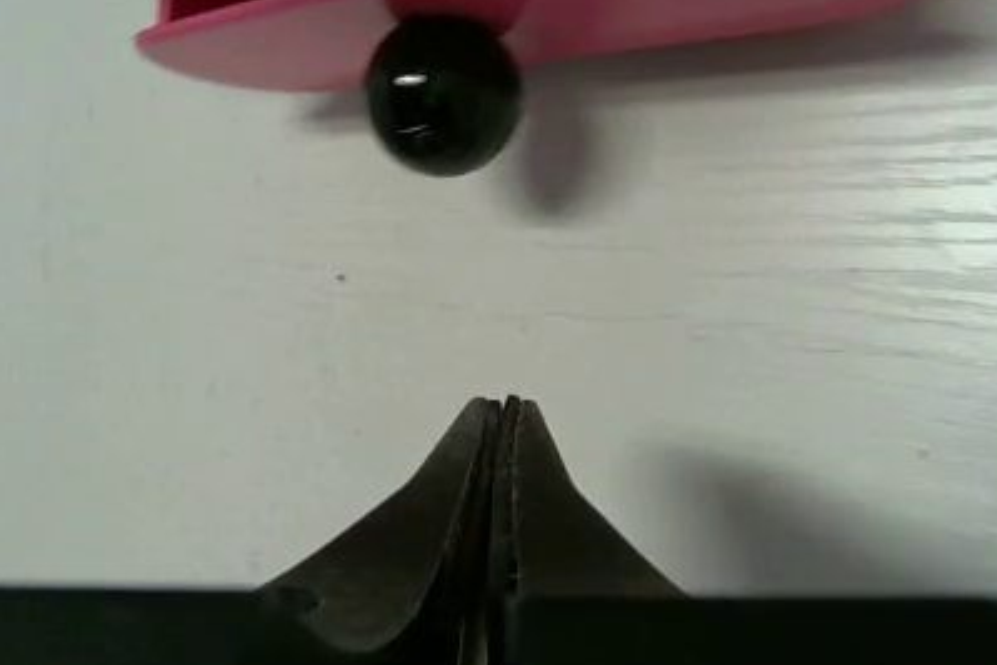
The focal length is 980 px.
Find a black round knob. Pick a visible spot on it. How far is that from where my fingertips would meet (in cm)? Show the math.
Where the fingertips would meet: at (504, 426), depth: about 14.9 cm
Black round knob: at (441, 78), depth: about 17.6 cm
Ahead = object depth - fingertip depth = 17.6 - 14.9 = 2.7 cm
Right of the fingertips: about -1.2 cm
Down from the fingertips: about -5.9 cm
Distance = sqrt(ahead^2 + right^2 + down^2) = sqrt(2.7^2 + (-1.2)^2 + (-5.9)^2) = 6.6 cm
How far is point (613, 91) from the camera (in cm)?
20.4
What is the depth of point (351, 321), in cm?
25.1
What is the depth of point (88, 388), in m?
0.335
